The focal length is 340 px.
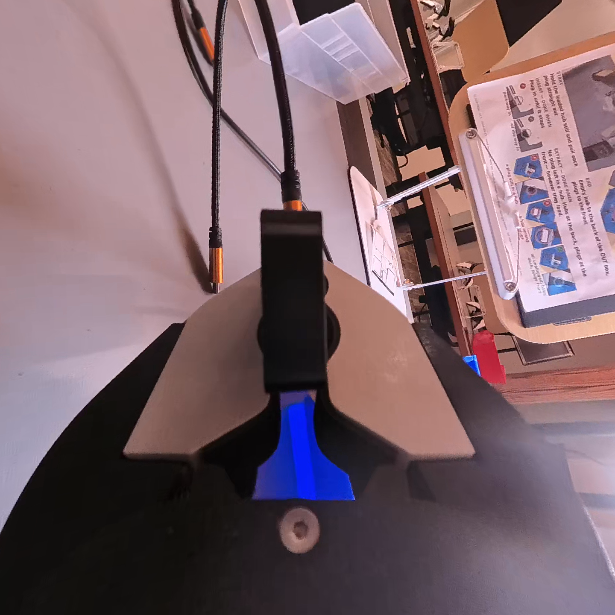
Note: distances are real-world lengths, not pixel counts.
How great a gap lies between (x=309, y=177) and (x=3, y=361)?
31.3cm

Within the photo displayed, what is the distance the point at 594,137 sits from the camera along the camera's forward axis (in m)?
0.400

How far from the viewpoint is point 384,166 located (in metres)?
4.039

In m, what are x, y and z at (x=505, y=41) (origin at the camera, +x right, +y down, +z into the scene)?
(0.980, -1.338, 1.665)

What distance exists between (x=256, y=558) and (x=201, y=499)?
1.4 centimetres

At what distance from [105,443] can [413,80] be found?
220.5 centimetres

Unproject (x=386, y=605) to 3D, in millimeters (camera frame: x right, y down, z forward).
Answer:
(10, 37, 45)

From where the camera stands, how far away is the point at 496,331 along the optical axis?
1650mm

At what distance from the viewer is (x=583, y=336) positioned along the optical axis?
16.49 inches

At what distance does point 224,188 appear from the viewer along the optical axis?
0.771 feet

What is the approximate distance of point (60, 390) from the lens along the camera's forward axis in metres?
0.128

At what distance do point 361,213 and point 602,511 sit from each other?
0.603 m

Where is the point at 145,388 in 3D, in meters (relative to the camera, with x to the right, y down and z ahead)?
(-0.036, 0.017, 0.076)

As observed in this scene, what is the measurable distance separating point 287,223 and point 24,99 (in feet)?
0.489

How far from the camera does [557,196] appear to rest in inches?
16.15

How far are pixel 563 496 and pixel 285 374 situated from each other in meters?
0.051

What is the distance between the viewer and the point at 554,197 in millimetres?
411

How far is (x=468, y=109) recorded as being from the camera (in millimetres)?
425
